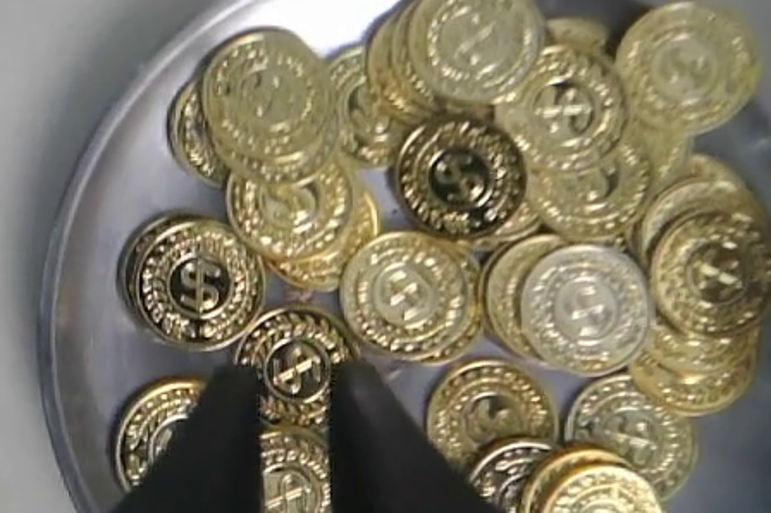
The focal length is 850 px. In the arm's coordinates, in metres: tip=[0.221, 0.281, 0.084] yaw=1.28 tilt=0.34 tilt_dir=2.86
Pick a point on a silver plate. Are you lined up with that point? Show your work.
Silver plate: at (744, 512)
Where the gripper would land: (280, 309)
Gap right in the image ≈ 0.119 m
Gap up in the image ≈ -0.048 m
Image right, in the arm's axes = (cos(yaw), sin(yaw)) = (cos(1.28), sin(1.28)) = (0.287, 0.958)
Image up, in the arm's axes = (-sin(yaw), cos(yaw)) = (-0.958, 0.287)
Move = gap right × image right + gap up × image up = 0.119 × (0.287, 0.958) + (-0.048) × (-0.958, 0.287) = (0.080, 0.100) m
Goal = tip + move = (0.221, 0.281) + (0.080, 0.100) = (0.301, 0.381) m
Distance to move = √(0.080² + 0.100²) = 0.128 m
Lined up (within 0.02 m)? 0.128 ≥ 0.02, so no
